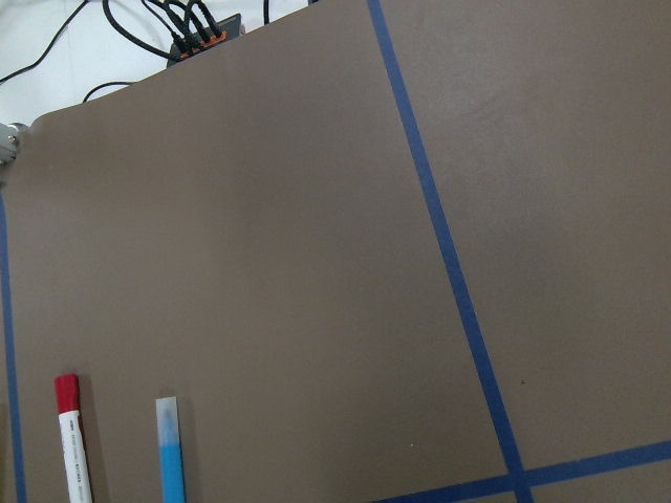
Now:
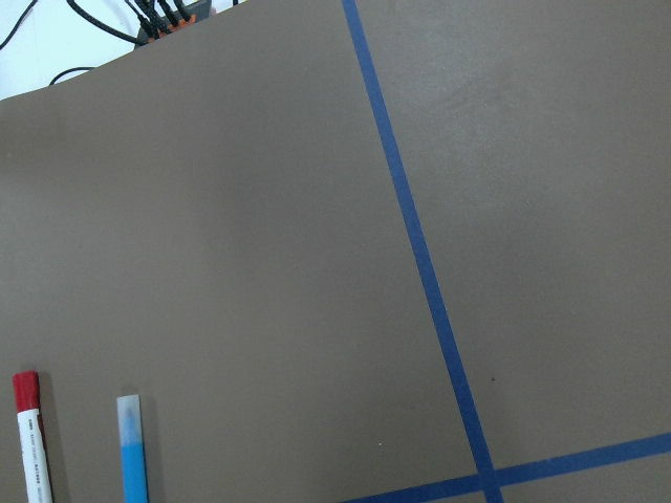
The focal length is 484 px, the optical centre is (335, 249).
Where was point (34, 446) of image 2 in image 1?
[74, 447]
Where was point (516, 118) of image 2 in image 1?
[542, 130]
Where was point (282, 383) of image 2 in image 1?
[316, 385]
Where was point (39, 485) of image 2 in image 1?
[80, 484]
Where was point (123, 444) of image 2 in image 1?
[161, 445]
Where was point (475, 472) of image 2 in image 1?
[506, 472]
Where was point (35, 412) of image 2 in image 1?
[75, 413]
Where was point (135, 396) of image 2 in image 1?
[173, 398]
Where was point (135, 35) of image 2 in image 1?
[168, 50]
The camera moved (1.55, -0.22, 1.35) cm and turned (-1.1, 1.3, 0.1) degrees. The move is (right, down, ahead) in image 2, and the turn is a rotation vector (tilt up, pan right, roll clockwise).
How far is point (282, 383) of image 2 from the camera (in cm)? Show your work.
In image 1: (316, 385)
Lens distortion: small
Without the rotation = (316, 385) rotated by (1.1, -1.3, -0.1) degrees = (305, 375)
Parallax in x = 305 − 282 = 23 px
Pixels from centre = 305 − 335 = -30 px
Depth = (focal length × move right − pixels from centre × move ahead) / parallax = (484 × 1.55 − (-30) × 1.35) / 23 = (750.2 − (-40.5)) / 23 = 790.7 / 23 = 34.4 cm
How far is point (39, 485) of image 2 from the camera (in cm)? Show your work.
In image 1: (80, 484)
Lens distortion: small
Without the rotation = (80, 484) rotated by (1.1, -1.3, -0.1) degrees = (69, 476)
Parallax in x = 69 − 39 = 30 px
Pixels from centre = 69 − 335 = -266 px
Depth = (focal length × move right − pixels from centre × move ahead) / parallax = (484 × 1.55 − (-266) × 1.35) / 30 = (750.2 − (-359.1)) / 30 = 1109.3 / 30 = 37.0 cm
